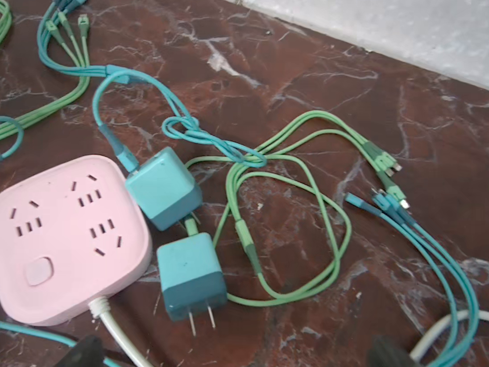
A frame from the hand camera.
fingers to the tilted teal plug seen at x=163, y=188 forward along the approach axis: 13 centimetres
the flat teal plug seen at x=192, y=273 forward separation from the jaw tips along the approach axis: 9 centimetres
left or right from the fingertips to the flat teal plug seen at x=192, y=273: Left
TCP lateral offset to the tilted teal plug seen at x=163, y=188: 5 centimetres to the left
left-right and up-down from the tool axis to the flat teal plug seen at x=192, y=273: 2 centimetres to the left and 6 centimetres down
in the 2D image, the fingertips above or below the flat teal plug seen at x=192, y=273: Below
